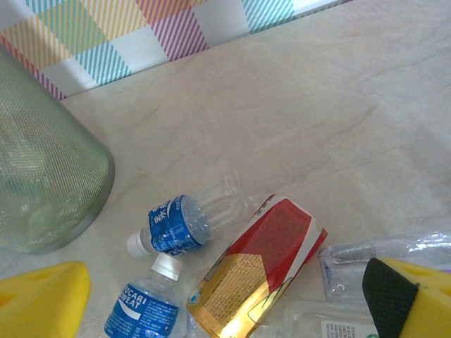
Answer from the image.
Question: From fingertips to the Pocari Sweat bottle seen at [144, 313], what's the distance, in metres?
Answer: approx 0.210 m

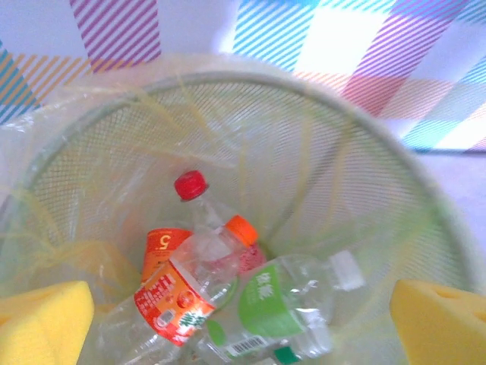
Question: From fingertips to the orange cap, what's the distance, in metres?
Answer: approx 0.181 m

